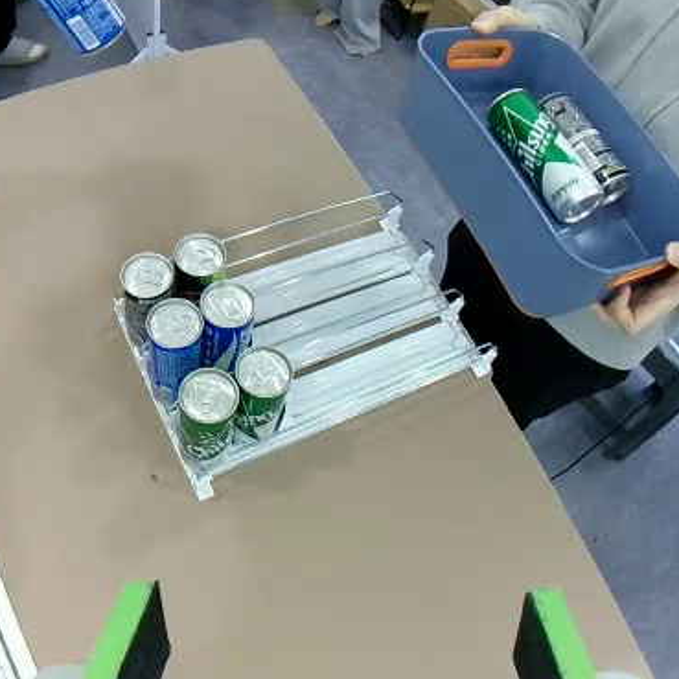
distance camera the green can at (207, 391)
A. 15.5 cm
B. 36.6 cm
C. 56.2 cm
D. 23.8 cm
C.
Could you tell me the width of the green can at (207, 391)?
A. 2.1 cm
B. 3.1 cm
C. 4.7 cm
C.
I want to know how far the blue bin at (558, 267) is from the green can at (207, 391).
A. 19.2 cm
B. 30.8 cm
B.
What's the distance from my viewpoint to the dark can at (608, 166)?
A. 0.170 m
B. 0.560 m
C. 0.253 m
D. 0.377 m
B.
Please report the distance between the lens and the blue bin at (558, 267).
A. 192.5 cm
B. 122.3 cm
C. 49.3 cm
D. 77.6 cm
C.
